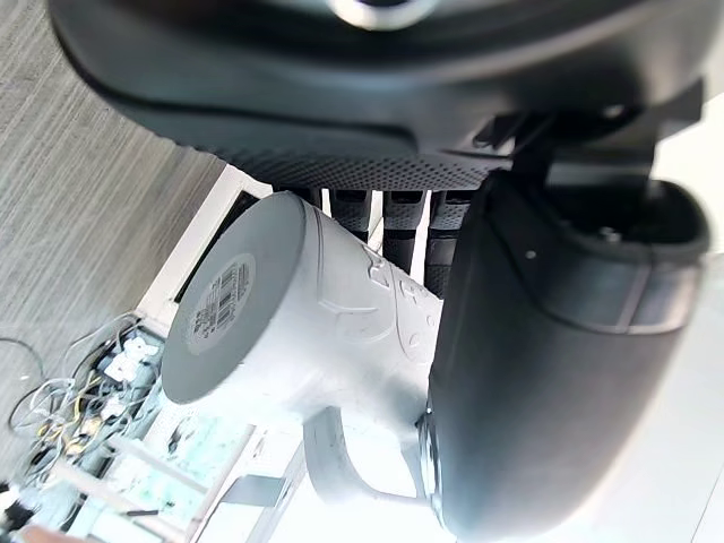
Operator: From the camera's viewpoint, is the spot at <402, 447> closer in than the spot at <275, 313>? Yes or no?
Robot: no
Operator: From the spot at <402, 447>, how far is the spot at <240, 145>? Answer in a sentence.
Robot: The actual distance between the spot at <402, 447> and the spot at <240, 145> is close to 0.085 metres.
Operator: So how far away from us is the spot at <344, 388> in this picture? Tell me briefly.
Robot: The spot at <344, 388> is at a depth of 0.085 metres.
Operator: Say which is more distant from the camera: the spot at <240, 145> or the spot at <188, 358>. Answer in a sentence.
Robot: Of the spot at <240, 145> and the spot at <188, 358>, the one farther from the camera is the spot at <188, 358>.
Operator: Between the spot at <622, 327> and the spot at <259, 242>, which is nearer the lens? Answer in a sentence.
Robot: Between the spot at <622, 327> and the spot at <259, 242>, the nearer to the camera turns out to be the spot at <622, 327>.
